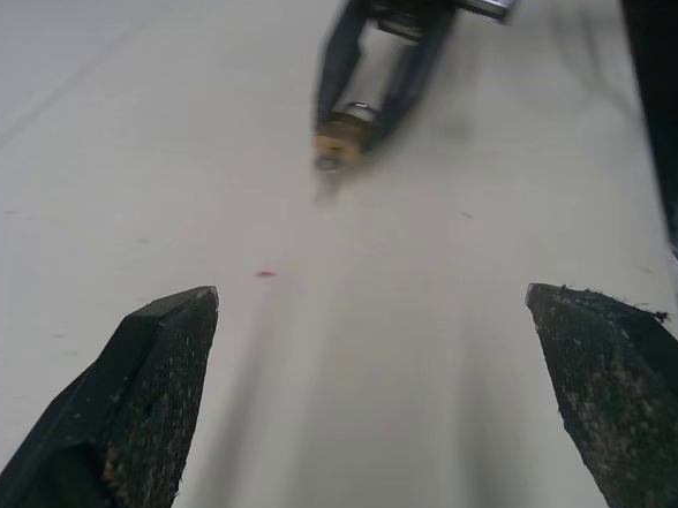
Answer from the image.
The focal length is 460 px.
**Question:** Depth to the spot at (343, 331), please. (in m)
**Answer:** 0.187 m

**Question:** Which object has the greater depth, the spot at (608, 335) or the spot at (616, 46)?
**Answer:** the spot at (616, 46)

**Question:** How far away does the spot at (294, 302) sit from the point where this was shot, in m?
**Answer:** 0.199 m

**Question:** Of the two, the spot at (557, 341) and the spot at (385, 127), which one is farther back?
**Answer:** the spot at (385, 127)

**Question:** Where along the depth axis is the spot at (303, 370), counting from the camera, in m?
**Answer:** 0.178 m

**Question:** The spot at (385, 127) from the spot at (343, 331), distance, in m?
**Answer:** 0.105 m

